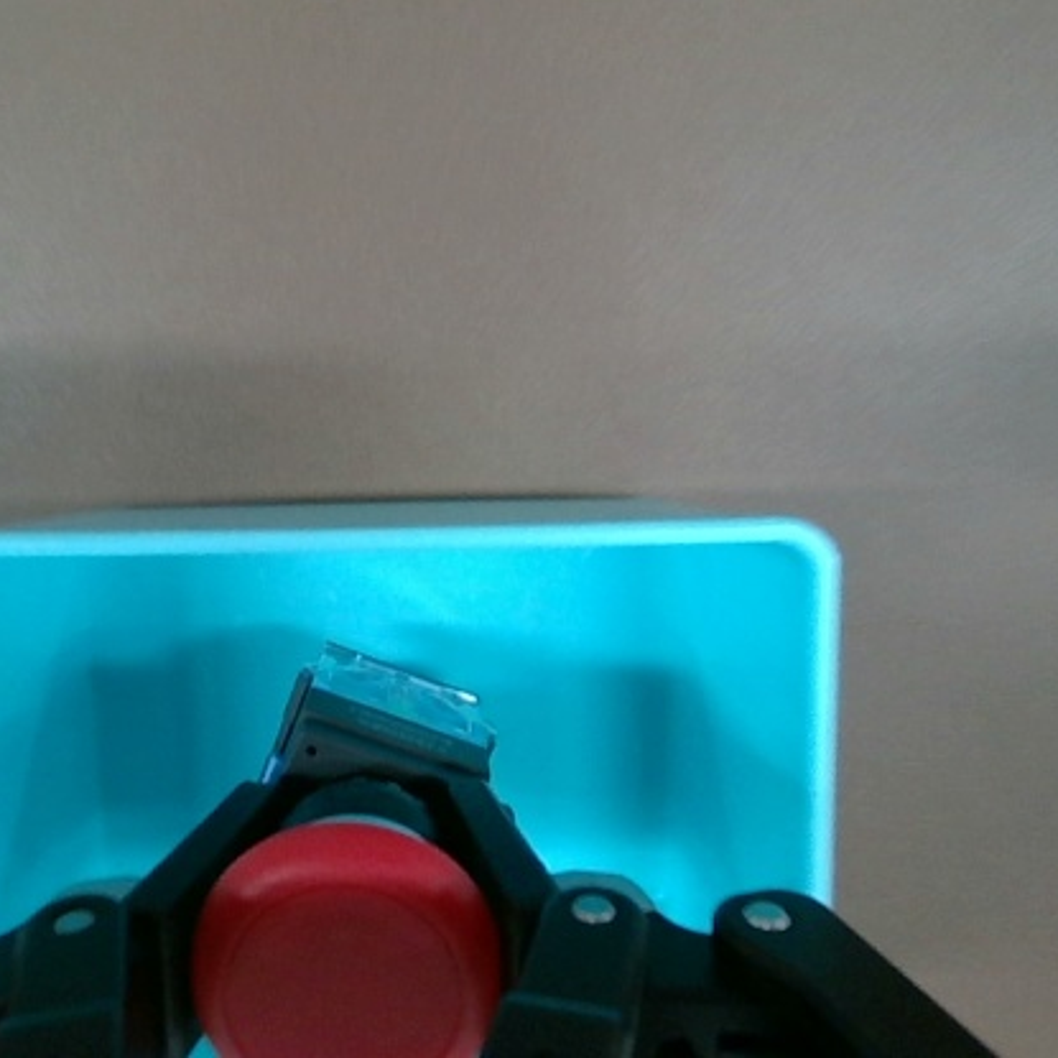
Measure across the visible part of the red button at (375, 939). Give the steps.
Physical span ≈ 3.5 cm
Edge pixels: (197, 939), (498, 939)
Span in pixels = 498 - 197 = 301 px
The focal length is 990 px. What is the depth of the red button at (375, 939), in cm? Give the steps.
Distance = focal length · physical span / span in pixels = 990 · 3.5 / 301 = 11.5 cm
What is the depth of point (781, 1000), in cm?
9.5
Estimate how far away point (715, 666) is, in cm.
18.5
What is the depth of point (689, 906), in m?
0.206
